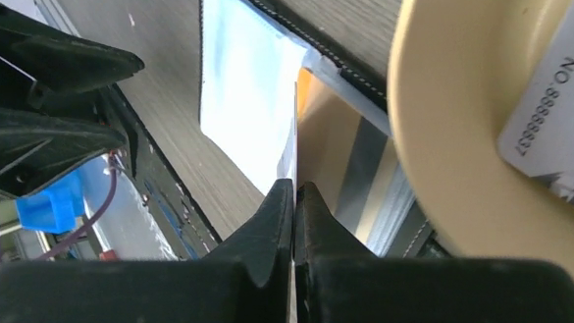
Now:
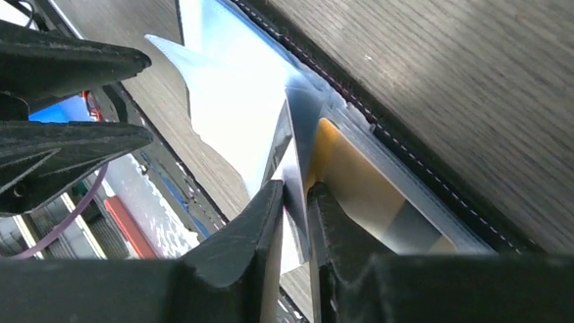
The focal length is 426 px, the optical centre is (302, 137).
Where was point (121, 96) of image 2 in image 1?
[135, 128]
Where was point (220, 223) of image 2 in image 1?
[210, 240]
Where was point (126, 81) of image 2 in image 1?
[141, 112]
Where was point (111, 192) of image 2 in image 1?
[107, 246]
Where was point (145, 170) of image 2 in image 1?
[146, 200]
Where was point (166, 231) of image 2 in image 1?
hidden
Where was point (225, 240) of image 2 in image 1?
on the gripper
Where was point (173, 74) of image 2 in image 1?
[183, 89]
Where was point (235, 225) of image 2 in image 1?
on the gripper
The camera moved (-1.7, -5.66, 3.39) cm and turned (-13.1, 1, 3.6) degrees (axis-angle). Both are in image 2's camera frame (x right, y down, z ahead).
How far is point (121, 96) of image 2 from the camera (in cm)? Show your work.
In image 1: (135, 128)
Lens distortion: small
Corrected for the turn = (135, 128) rotated by (13.1, -1, -3.6) degrees = (118, 39)
Parallax in y = 39 − 96 = -57 px
Pixels from centre = 39 − 137 = -98 px
Depth = (focal length × move down − pixels from centre × move ahead) / parallax = (426 × (-5.66) − (-98) × 3.39) / (-57) = (-2411.16 − (-332.22)) / (-57) = -2078.94 / (-57) = 36.5 cm
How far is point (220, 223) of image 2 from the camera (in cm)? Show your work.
In image 1: (210, 240)
Lens distortion: small
Corrected for the turn = (210, 240) rotated by (13.1, -1, -3.6) degrees = (208, 147)
Parallax in y = 147 − 223 = -76 px
Pixels from centre = 147 − 137 = 10 px
Depth = (focal length × move down − pixels from centre × move ahead) / parallax = (426 × (-5.66) − 10 × 3.39) / (-76) = (-2411.16 − 33.9) / (-76) = -2445.06 / (-76) = 32.2 cm
